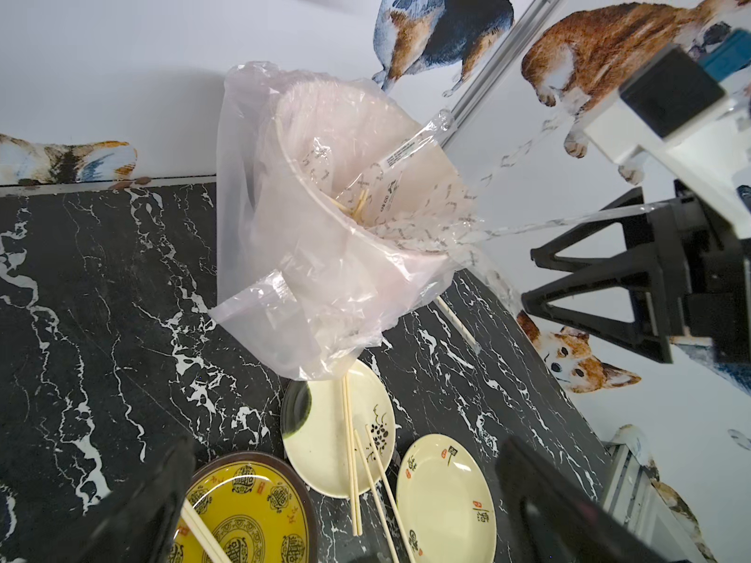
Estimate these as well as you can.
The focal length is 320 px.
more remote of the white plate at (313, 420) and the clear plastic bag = the white plate
